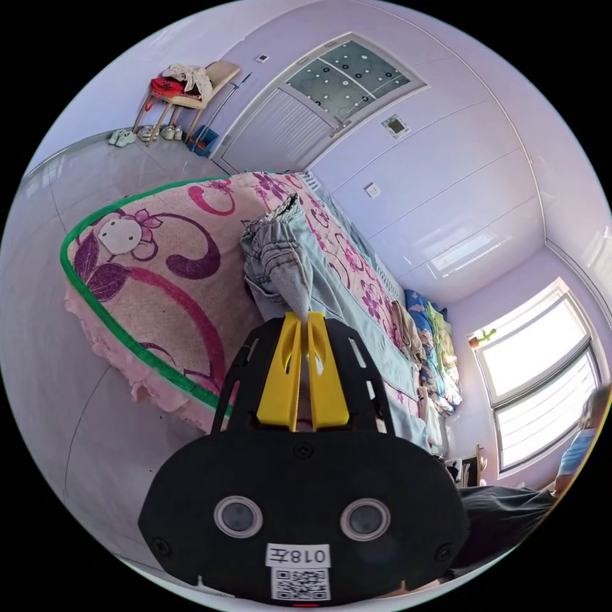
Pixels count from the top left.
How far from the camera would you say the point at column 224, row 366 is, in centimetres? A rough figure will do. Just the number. 23
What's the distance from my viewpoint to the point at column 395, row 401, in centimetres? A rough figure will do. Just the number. 56
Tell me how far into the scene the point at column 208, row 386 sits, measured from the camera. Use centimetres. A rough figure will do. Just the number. 21
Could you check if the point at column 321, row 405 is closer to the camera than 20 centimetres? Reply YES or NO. YES.
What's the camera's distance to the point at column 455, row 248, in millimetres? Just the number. 1447
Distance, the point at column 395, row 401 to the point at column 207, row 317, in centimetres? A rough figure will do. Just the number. 65
